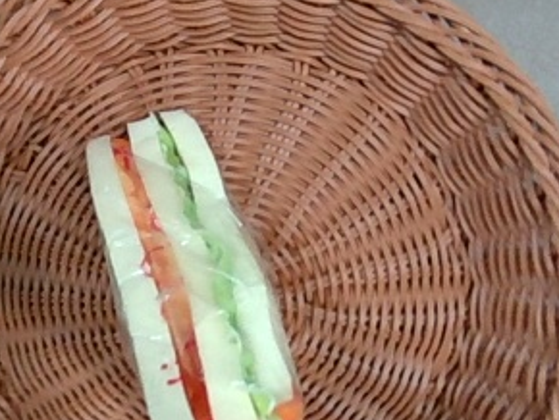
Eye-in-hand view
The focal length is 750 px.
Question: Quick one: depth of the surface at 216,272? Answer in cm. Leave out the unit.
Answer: 25.1

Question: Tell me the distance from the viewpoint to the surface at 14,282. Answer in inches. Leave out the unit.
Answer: 12.9

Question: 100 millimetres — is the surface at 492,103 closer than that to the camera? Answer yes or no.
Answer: No

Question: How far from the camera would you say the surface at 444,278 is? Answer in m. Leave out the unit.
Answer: 0.331

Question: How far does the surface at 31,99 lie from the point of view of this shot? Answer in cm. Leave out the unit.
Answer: 30.6

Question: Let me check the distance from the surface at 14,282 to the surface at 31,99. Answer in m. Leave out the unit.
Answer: 0.085

